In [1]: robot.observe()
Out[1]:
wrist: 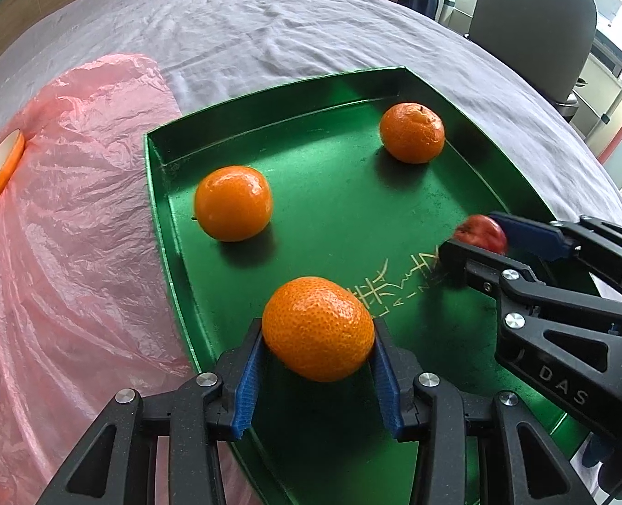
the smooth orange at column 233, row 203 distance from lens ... 5.0 inches
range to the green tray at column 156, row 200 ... 5.3 inches
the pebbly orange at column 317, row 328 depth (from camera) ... 3.6 inches
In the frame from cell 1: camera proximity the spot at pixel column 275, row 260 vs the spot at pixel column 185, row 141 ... The spot at pixel column 275, row 260
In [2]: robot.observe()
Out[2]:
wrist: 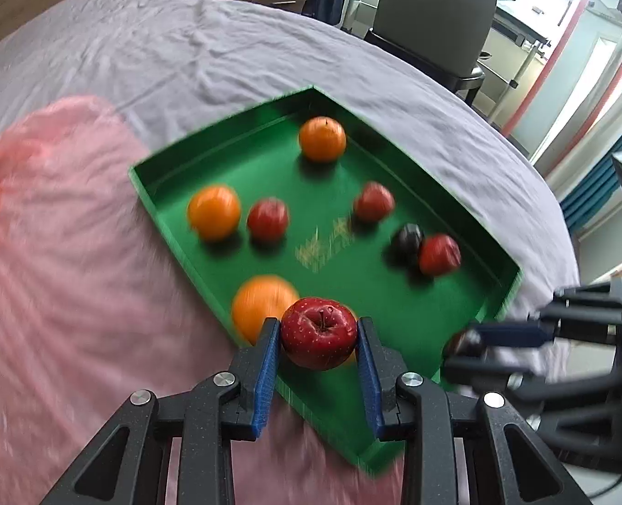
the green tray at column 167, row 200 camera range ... 8.8 inches
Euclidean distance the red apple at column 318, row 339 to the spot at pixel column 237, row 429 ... 1.8 inches
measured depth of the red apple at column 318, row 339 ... 4.0 inches
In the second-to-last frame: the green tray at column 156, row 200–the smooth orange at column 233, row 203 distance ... 1.8 inches
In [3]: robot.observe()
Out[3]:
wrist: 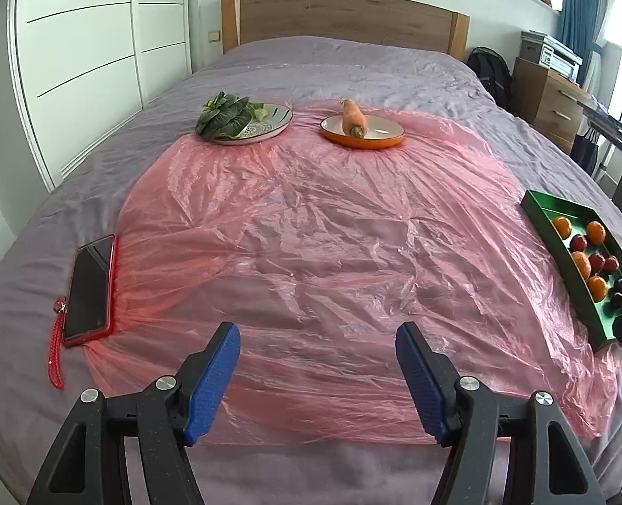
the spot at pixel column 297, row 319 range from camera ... 9.5 inches
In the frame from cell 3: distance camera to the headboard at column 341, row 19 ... 49.7 inches
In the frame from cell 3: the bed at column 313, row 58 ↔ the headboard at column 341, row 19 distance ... 20.9 inches
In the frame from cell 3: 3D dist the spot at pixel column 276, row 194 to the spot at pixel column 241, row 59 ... 47.1 inches
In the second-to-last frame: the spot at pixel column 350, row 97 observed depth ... 12.5 inches
